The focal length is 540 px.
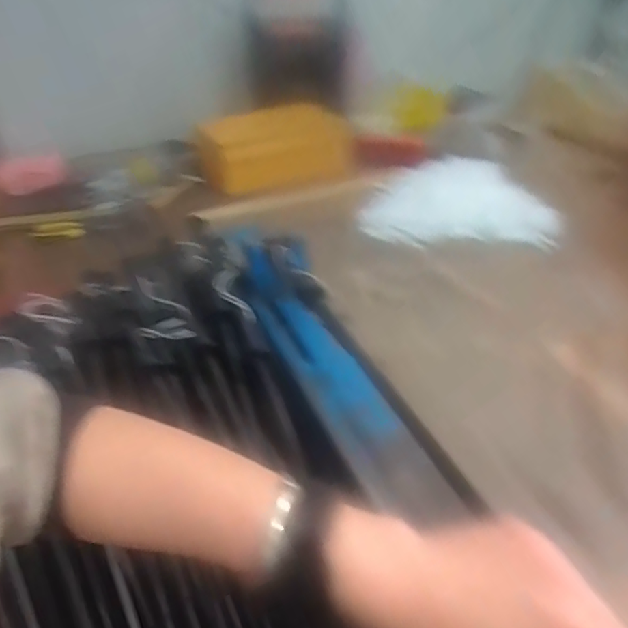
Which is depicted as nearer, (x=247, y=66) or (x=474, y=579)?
(x=474, y=579)

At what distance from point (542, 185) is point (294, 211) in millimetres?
469

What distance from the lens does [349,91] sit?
4.541 feet

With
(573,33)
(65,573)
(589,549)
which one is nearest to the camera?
(65,573)

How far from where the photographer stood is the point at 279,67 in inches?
45.34

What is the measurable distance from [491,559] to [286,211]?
0.876 meters

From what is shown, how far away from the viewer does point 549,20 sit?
1596 millimetres

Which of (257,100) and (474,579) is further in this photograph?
(257,100)

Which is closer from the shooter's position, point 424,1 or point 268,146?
point 268,146

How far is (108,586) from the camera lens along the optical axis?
33.4cm

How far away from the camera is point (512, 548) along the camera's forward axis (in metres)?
0.268

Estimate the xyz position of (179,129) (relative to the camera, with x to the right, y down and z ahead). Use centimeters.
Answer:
(-25.9, -35.6, 103.3)

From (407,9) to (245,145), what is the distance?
2.489ft

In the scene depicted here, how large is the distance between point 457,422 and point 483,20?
1.398 meters

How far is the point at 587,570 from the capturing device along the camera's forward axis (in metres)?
0.500

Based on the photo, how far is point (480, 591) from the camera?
0.831 feet

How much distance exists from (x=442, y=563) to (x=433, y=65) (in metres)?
1.565

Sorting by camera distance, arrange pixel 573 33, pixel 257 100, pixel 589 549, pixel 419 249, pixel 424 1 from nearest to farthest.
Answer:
pixel 589 549 < pixel 419 249 < pixel 257 100 < pixel 424 1 < pixel 573 33

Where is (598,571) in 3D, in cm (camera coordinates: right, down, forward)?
(26.3, 23.8, 49.6)

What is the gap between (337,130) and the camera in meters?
1.040

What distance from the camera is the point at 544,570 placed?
261 millimetres

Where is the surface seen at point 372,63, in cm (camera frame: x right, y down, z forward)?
(15.3, -65.6, 140.4)

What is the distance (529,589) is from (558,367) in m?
0.382
